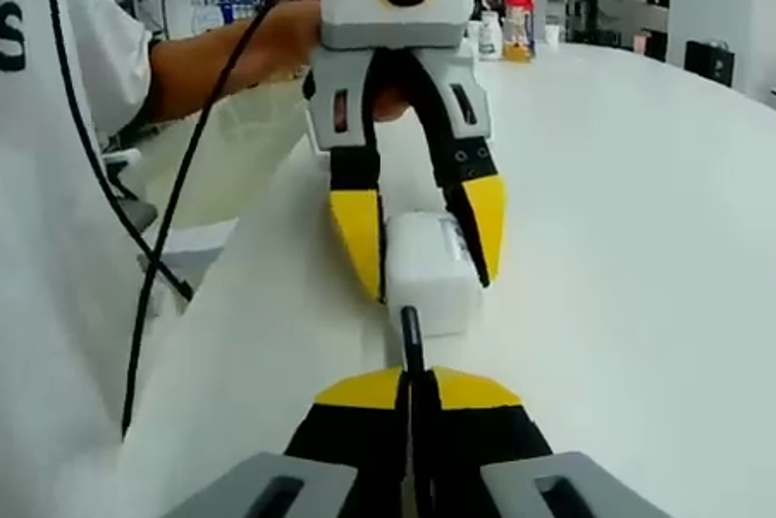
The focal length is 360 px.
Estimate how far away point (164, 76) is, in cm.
24.3
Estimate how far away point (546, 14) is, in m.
6.611
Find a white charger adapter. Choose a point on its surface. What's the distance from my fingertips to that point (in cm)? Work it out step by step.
Where the fingertips would meet: pixel (446, 362), depth ≈ 12.8 cm
White charger adapter: pixel (432, 276), depth ≈ 13.8 cm
Ahead = object depth − fingertip depth = 13.8 − 12.8 = 1.0 cm
Right of the fingertips ≈ -0.5 cm
Down from the fingertips ≈ -3.2 cm
Distance = √(ahead² + right² + down²) = √(1.0² + (-0.5)² + (-3.2)²) = 3.4 cm
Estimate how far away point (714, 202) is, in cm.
23.8
